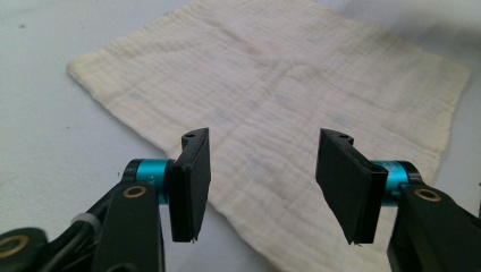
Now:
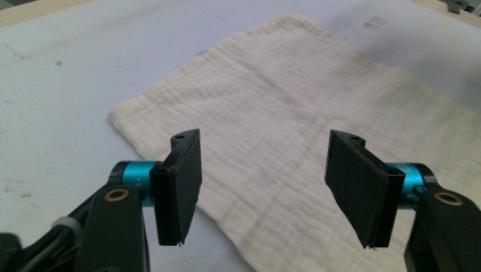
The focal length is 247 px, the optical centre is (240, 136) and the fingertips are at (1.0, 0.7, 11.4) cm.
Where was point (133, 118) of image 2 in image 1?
[91, 68]
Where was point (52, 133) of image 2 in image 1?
[8, 83]
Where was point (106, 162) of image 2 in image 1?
[61, 107]
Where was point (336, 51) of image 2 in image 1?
[305, 10]
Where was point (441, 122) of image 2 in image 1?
[409, 68]
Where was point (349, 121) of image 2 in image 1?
[313, 67]
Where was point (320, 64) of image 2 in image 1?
[287, 21]
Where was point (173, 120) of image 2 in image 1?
[131, 69]
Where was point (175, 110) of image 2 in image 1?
[135, 61]
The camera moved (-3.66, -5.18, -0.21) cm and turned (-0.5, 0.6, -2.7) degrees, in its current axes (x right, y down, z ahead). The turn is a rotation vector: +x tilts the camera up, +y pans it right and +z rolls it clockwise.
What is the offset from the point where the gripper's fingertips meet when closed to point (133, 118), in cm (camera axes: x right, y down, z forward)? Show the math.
In image 1: (91, 68)
Lens distortion: small
Without the rotation = (91, 68) rotated by (0.5, -0.6, 2.7) degrees = (91, 58)
Shift in y = 58 − 118 = -60 px
Pixels from centre = 58 − 136 = -78 px
Depth = (focal length × move down − pixels from centre × move ahead) / shift = (247 × (-5.18) − (-78) × (-0.21)) / (-60) = (-1279.46 − 16.38) / (-60) = -1295.84 / (-60) = 21.6 cm
Right of the camera = (x − centre x) × depth / focal length = (133 − 240) × 21.6 / 247 = -9.4 cm
Down from the camera = (y − centre y) × depth / focal length = (118 − 136) × 21.6 / 247 = -1.6 cm
From the fingertips = (right, down, depth) − fingertips = (-9.4, -1.6, 21.6) − (1.0, 0.7, 11.4) = (-10.4, -2.3, 10.2) cm
Between the fingers? no
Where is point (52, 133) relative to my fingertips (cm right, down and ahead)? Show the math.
In image 1: (8, 83)
Lens distortion: small
Without the rotation = (8, 83) rotated by (0.5, -0.6, 2.7) degrees = (5, 69)
Shift in y = 69 − 133 = -64 px
Pixels from centre = 69 − 136 = -67 px
Depth = (focal length × move down − pixels from centre × move ahead) / shift = (247 × (-5.18) − (-67) × (-0.21)) / (-64) = (-1279.46 − 14.07) / (-64) = -1293.53 / (-64) = 20.2 cm
Right of the camera = (x − centre x) × depth / focal length = (52 − 240) × 20.2 / 247 = -15.4 cm
Down from the camera = (y − centre y) × depth / focal length = (133 − 136) × 20.2 / 247 = -0.2 cm
From the fingertips = (right, down, depth) − fingertips = (-15.4, -0.2, 20.2) − (1.0, 0.7, 11.4) = (-16.4, -0.9, 8.8) cm
Between the fingers? no
